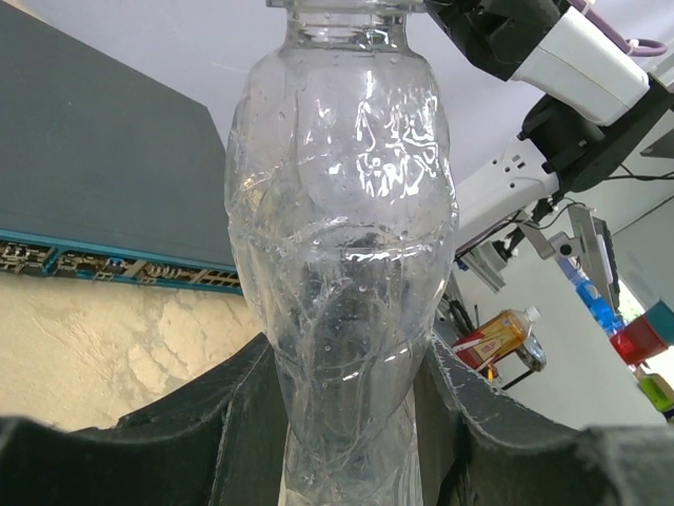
**Question:** Camera-to-pixel column 489, row 332 range? Report lengths in m. Just the number.
**Answer:** 0.853

**Question:** Depth estimate for pixel column 620, row 67, please. Report lengths in m. Just the number.
**Answer:** 0.347

**Question:** Camera distance of pixel column 225, row 289? Report lengths in m. Just the number.
**Answer:** 0.505

**Question:** What's the camera depth reading for pixel column 239, row 465? Report lengths in m. Just the number.
**Answer:** 0.085

**Question:** Quick one: pixel column 400, row 203 nearer the lens than pixel column 135, row 395? (yes/no)
**Answer:** Yes

**Question:** From the camera, how far is pixel column 395, row 172? Report lengths in m. Just the number.
**Answer:** 0.083

**Question:** How long would a straight line from pixel column 239, row 465 to pixel column 225, row 289 be? Report lengths in m. Just the number.
**Answer:** 0.431

